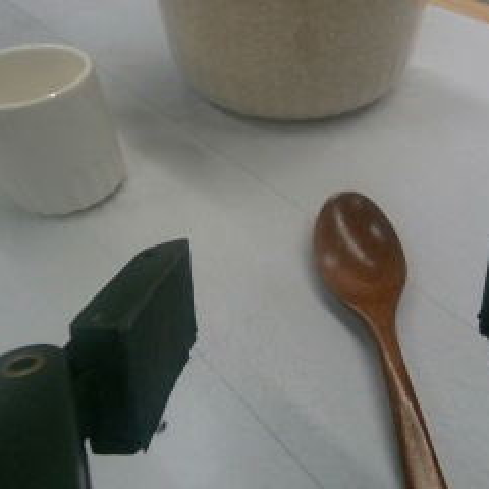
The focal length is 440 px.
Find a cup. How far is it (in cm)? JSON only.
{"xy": [19, 117], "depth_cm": 19.1}
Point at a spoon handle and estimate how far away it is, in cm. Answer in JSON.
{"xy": [408, 412], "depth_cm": 16.3}
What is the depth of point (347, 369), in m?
0.180
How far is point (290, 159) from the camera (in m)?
0.272
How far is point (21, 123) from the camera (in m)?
0.192
